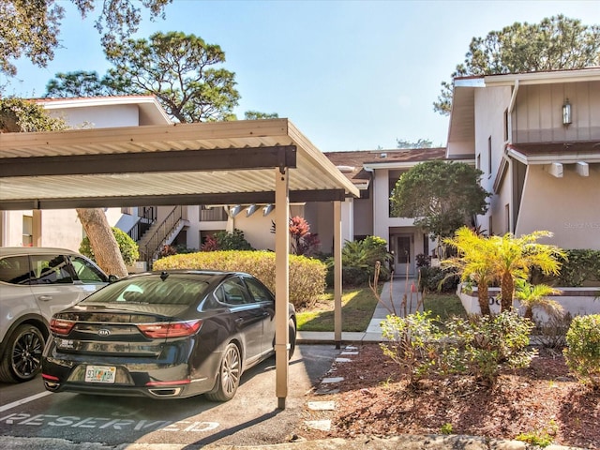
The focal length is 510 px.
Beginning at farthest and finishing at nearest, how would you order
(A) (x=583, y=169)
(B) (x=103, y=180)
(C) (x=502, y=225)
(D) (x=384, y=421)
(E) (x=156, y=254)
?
(E) (x=156, y=254), (C) (x=502, y=225), (A) (x=583, y=169), (B) (x=103, y=180), (D) (x=384, y=421)

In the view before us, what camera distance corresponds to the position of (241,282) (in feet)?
23.4

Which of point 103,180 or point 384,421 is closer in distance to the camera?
point 384,421

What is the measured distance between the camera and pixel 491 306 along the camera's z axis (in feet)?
34.7

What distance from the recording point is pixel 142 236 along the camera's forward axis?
25125 mm

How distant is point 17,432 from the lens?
5020 mm

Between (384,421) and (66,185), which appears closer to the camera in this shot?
(384,421)

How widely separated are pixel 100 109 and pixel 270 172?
13593 millimetres

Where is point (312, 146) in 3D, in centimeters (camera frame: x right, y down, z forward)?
(16, -96, 633)

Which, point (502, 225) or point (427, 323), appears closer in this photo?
point (427, 323)

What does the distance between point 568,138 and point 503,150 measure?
5.32 ft

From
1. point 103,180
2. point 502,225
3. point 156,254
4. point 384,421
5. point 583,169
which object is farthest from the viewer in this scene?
point 156,254

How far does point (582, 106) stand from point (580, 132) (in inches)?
27.5

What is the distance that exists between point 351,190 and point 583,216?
23.1ft

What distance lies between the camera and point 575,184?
12.8m

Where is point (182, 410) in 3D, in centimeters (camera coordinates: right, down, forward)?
(-131, 206, 571)

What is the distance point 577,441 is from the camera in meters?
4.33

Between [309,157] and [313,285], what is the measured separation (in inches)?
327

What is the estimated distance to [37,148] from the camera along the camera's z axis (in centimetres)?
623

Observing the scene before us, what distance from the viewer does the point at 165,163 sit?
6.30m

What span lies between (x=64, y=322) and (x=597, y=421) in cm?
533

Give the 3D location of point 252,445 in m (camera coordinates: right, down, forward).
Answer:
(-0.43, 2.00, 4.66)

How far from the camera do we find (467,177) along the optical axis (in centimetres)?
1611
